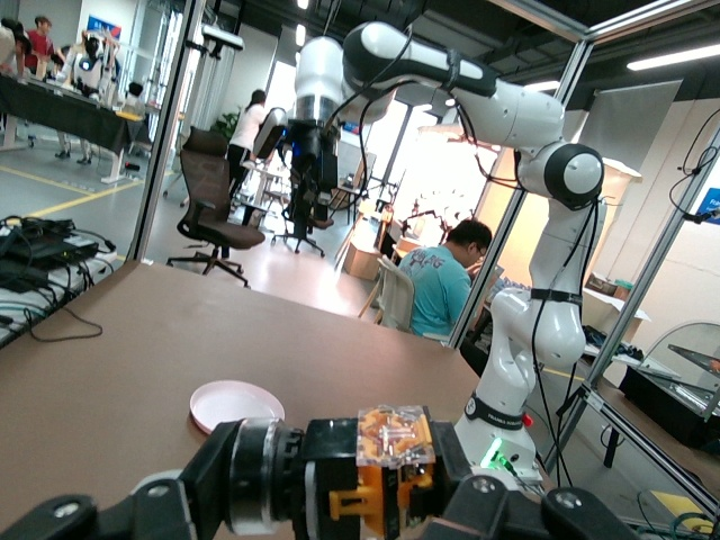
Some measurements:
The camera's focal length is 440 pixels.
Question: Tell me the distance from the viewpoint to the spot at pixel [47, 411]. Measure in mm.
Answer: 700 mm

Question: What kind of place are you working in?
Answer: It looks like an indoor robotics lab or workshop, with people and equipment in the background.

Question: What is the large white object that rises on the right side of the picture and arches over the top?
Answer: It is a jointed robot arm with black cables running along it.

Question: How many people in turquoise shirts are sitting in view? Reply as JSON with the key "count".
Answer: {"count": 1}

